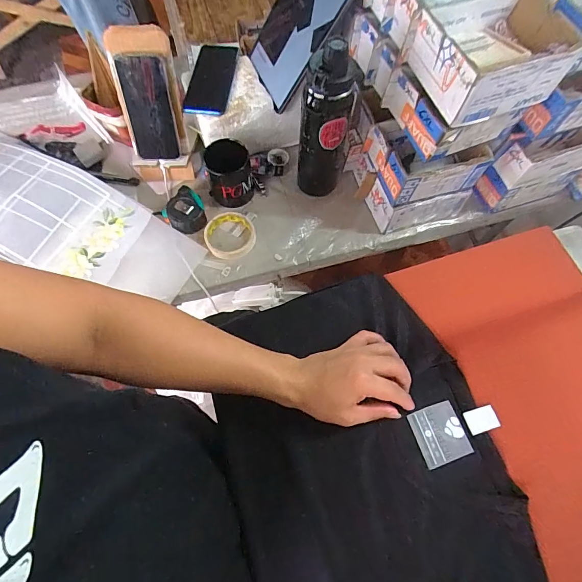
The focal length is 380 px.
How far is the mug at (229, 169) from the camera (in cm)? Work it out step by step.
Endpoints: (222, 139), (236, 208)
True span ≈ 13.4 cm
Span in pixels = √((236 − 222)² + (208 − 139)²) = 70 px
Distance = focal length × true span ÷ span in pixels = 380 × 13.4 ÷ 70 = 72.7 cm
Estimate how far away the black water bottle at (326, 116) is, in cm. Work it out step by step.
Endpoints: (343, 38), (308, 194)
True span ≈ 26.8 cm
Span in pixels = √((343 − 308)² + (194 − 38)²) = 160 px
Distance = focal length × true span ÷ span in pixels = 380 × 26.8 ÷ 160 = 63.6 cm
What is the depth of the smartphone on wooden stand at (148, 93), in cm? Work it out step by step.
Endpoints: (132, 26), (172, 181)
True span ≈ 28.9 cm
Span in pixels = √((172 − 132)² + (181 − 26)²) = 160 px
Distance = focal length × true span ÷ span in pixels = 380 × 28.9 ÷ 160 = 68.6 cm
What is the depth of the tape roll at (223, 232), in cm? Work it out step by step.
Endpoints: (203, 236), (256, 236)
True span ≈ 9.9 cm
Span in pixels = 256 − 203 = 53 px
Distance = focal length × true span ÷ span in pixels = 380 × 9.9 ÷ 53 = 71.0 cm
